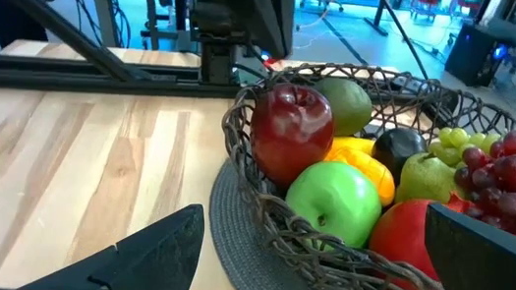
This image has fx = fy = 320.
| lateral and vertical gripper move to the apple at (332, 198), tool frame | 23 mm to the right, then 55 mm down. |
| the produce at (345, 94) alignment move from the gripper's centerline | 50 mm to the right, then 6 mm up. |
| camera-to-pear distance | 263 mm. |
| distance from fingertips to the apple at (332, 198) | 143 mm. |
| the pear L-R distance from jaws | 103 mm to the right. |
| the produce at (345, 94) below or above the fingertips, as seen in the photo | Above. |
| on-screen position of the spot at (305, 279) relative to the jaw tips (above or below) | Below. |
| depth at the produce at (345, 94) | 350 mm. |
